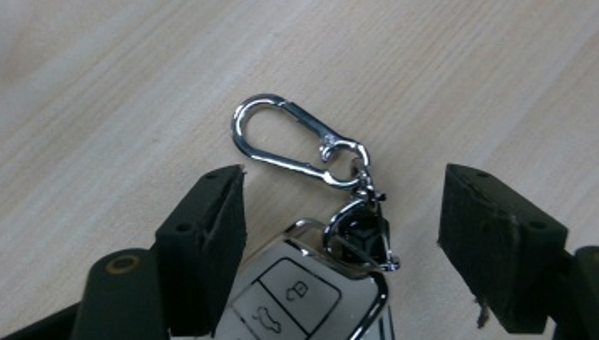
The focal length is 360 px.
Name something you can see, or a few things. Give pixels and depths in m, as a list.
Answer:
- wooden table (504, 64): 0.126 m
- silver carabiner clip (288, 139): 0.122 m
- car key fob (296, 319): 0.096 m

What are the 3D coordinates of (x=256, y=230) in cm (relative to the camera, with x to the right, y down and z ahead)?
(-1.4, 2.0, 12.1)

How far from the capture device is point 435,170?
0.12m

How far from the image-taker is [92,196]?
4.71 inches

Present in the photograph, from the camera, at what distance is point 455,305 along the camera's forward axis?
0.399ft

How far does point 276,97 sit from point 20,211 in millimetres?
89

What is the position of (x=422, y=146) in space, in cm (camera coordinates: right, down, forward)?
(4.3, -0.8, 12.4)

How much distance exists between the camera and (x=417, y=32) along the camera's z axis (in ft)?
0.41

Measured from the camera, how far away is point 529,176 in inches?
4.91

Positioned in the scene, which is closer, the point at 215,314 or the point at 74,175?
the point at 215,314

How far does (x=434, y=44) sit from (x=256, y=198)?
0.08 m

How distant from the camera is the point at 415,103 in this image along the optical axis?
0.409ft

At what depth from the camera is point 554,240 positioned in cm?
6.3

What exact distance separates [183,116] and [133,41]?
30 millimetres

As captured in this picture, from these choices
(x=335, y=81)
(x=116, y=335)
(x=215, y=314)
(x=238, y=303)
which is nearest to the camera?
(x=116, y=335)

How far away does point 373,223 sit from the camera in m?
0.11
